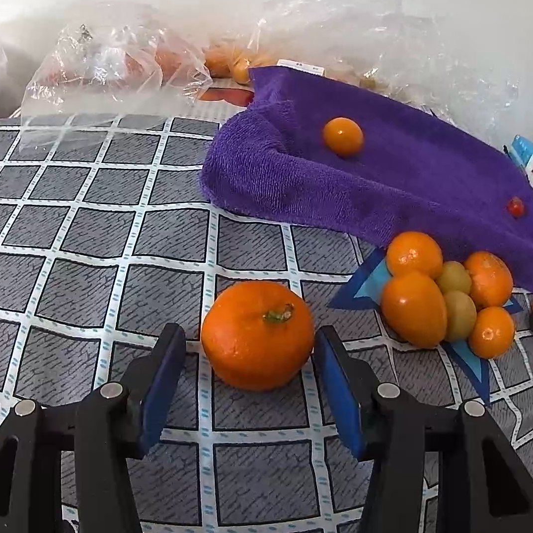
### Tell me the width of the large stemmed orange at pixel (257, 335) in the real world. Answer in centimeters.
3.9 centimeters.

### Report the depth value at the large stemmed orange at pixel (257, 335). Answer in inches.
3.6 inches.

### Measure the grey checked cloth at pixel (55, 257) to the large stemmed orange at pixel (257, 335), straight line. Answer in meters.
0.113 meters.

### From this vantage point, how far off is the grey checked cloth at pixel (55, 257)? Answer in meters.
0.135 meters.

